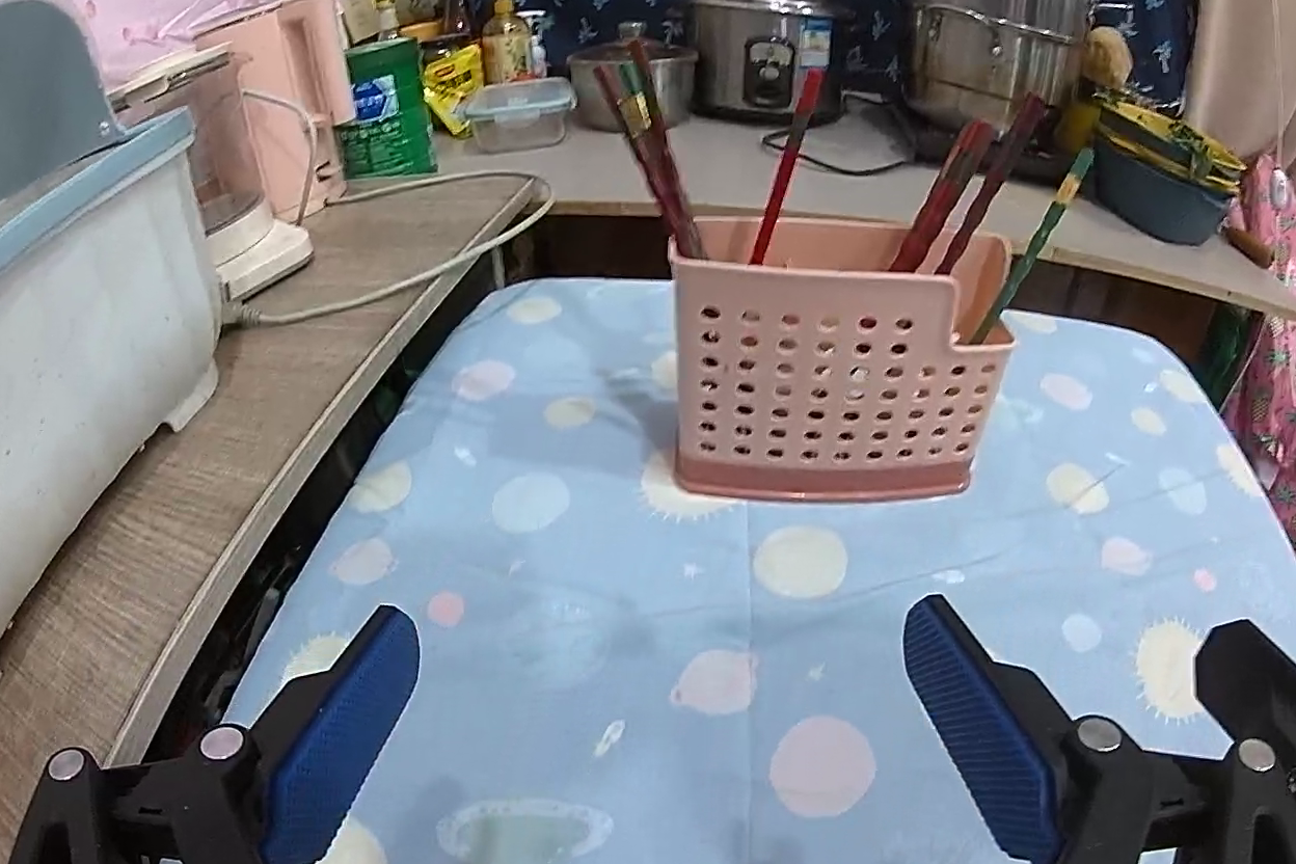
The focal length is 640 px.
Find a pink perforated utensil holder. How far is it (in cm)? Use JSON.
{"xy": [824, 374], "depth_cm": 31.4}
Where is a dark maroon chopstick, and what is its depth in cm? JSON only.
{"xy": [1031, 111], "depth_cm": 21.7}
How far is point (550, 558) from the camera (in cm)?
33.7
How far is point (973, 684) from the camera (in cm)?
8.3
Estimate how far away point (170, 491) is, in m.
0.290
